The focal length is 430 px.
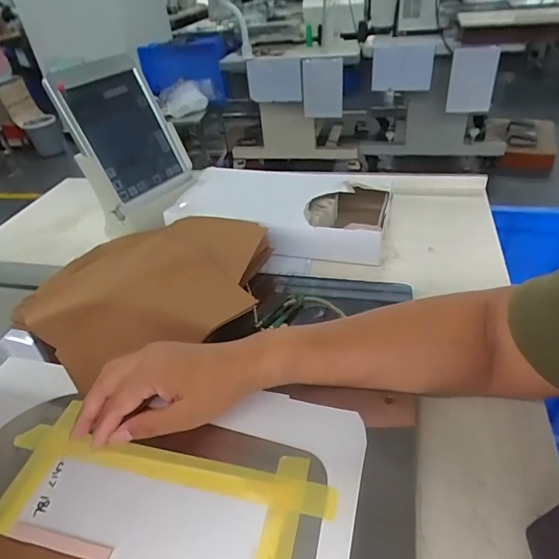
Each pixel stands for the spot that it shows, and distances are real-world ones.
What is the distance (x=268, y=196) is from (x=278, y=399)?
438 mm

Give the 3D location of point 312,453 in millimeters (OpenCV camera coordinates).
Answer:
(27, 142, 349)

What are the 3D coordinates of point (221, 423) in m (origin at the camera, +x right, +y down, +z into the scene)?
(-0.051, 0.127, 0.376)

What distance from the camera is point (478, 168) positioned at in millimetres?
2600

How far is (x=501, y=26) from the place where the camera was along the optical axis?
2072mm

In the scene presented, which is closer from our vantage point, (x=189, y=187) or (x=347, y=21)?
(x=189, y=187)

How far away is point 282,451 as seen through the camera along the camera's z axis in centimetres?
35.1

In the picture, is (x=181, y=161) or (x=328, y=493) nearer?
(x=328, y=493)

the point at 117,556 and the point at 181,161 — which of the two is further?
the point at 181,161

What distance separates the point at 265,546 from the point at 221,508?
4.3 centimetres

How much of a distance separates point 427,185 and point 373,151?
6.692ft

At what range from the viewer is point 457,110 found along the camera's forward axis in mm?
2347

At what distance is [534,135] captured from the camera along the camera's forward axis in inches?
97.18

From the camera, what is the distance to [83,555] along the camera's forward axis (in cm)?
30.3

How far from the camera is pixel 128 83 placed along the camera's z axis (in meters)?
0.66

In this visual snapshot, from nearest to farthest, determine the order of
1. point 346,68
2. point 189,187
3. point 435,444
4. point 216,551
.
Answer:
1. point 216,551
2. point 435,444
3. point 189,187
4. point 346,68

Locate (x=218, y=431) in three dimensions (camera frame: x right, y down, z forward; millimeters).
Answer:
(-53, 133, 374)

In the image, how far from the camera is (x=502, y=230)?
0.73m

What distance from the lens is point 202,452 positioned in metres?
0.36

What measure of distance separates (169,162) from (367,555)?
608 millimetres

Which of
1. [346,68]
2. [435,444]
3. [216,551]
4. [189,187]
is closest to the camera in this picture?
[216,551]

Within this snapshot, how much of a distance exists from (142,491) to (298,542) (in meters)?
0.13

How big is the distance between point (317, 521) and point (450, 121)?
2.46 m
